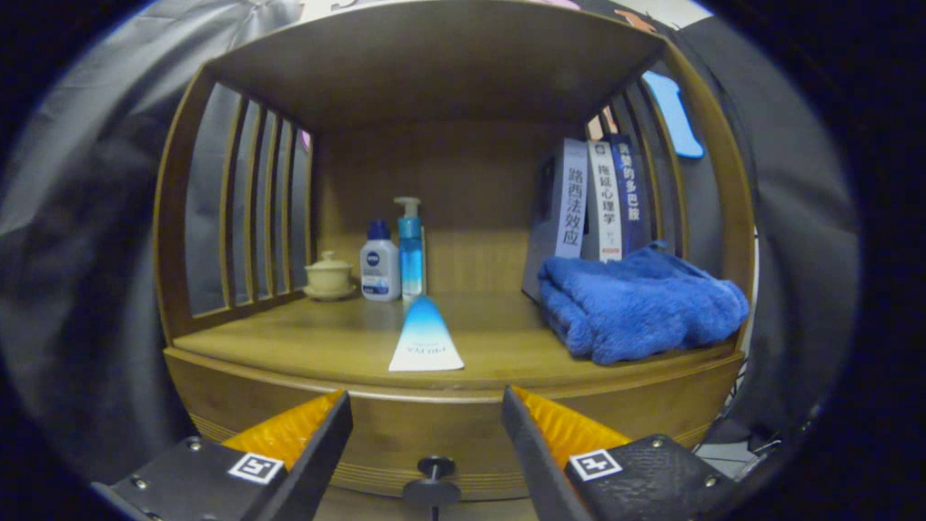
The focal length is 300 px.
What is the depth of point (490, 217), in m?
0.517
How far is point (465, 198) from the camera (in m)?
0.517
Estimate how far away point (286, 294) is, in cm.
44.6
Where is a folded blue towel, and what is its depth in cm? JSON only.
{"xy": [642, 304], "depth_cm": 16.7}
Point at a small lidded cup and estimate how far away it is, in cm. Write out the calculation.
Location: (329, 276)
Edges: (306, 275), (356, 275)
Size in the image = 356 − 306 = 50 px
Actual size ≈ 8.2 cm
Distance = focal length × actual size / size in the image = 300 × 8.2 / 50 = 49.2 cm
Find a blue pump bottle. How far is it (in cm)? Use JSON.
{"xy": [409, 247], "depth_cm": 46.3}
